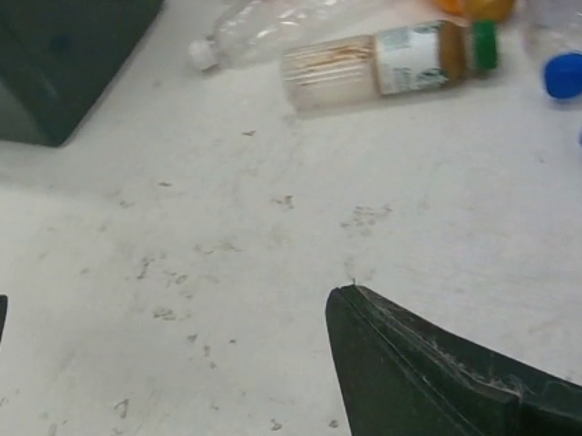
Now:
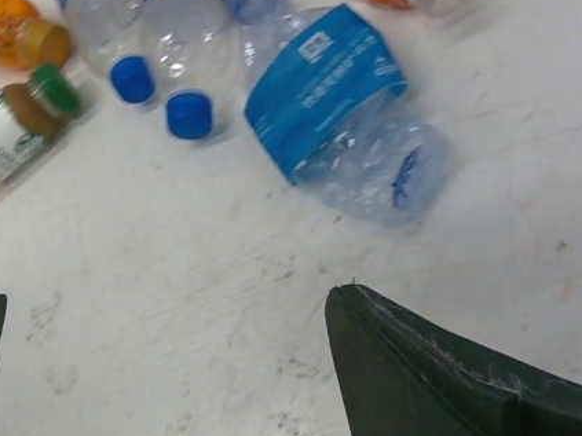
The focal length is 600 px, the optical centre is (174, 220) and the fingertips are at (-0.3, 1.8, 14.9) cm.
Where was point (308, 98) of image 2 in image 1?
out of view
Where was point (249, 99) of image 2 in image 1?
out of view
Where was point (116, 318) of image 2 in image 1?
[433, 254]
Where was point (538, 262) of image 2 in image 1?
out of view
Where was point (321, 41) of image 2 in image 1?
out of view
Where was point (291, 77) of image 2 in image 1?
out of view
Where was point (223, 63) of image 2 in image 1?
out of view
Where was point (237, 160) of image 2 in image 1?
out of view
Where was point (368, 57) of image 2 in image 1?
out of view
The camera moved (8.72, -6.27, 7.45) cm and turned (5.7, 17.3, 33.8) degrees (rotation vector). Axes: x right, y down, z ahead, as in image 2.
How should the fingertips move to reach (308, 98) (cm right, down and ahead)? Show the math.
Match in image 1: out of view, so can't triangulate
Depth by eye ~ 33.0 cm
Right of the camera = (x - centre x) * depth / focal length = (308 - 174) * 33.0 / 600 = 7.4 cm
Down from the camera = (y - centre y) * depth / focal length = (98 - 220) * 33.0 / 600 = -6.7 cm
From the fingertips = (right, down, depth) - fingertips = (7.4, -6.7, 33.0) - (-0.3, 1.8, 14.9) = (7.7, -8.5, 18.1) cm
Would the fingertips close on that exact spot? no
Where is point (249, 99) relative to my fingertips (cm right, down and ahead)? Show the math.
Match in image 1: out of view, so can't triangulate
Depth by eye ~ 36.1 cm
Right of the camera = (x - centre x) * depth / focal length = (249 - 174) * 36.1 / 600 = 4.5 cm
Down from the camera = (y - centre y) * depth / focal length = (99 - 220) * 36.1 / 600 = -7.3 cm
From the fingertips = (right, down, depth) - fingertips = (4.5, -7.3, 36.1) - (-0.3, 1.8, 14.9) = (4.8, -9.1, 21.2) cm
Would the fingertips close on that exact spot? no
